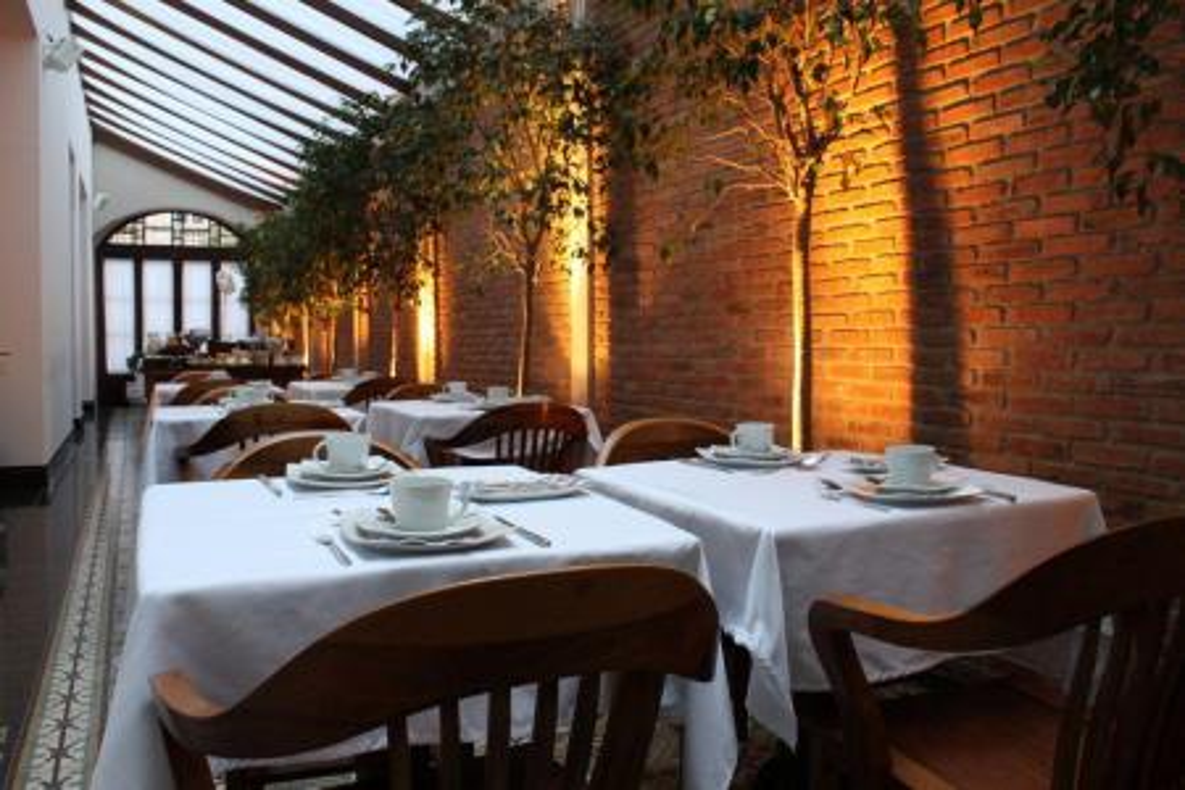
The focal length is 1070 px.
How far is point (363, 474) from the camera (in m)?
2.032
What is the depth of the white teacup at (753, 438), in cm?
250.2
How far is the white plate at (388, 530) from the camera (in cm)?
150.1
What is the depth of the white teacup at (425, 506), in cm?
150.0
